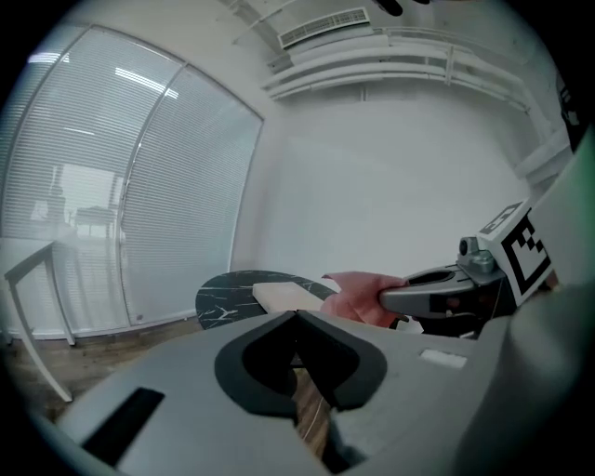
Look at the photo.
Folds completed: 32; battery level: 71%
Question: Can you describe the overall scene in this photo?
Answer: A wide-angle camera looks across a pale room with glass panels and blinds on the left and pipes running near the ceiling. In front is a dark, marble-patterned round table with a light-coloured flat item on it. A gripper at the right holds a soft reddish piece of material, and another gripper's dark jaws are in the foreground.

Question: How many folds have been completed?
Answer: 32 folds have been completed.

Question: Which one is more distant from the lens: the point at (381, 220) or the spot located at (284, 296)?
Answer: Of the point at (381, 220) and the spot located at (284, 296), the one farther from the camera is the point at (381, 220).

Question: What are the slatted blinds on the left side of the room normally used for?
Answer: Blocking light and giving privacy

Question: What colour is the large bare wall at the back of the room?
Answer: White

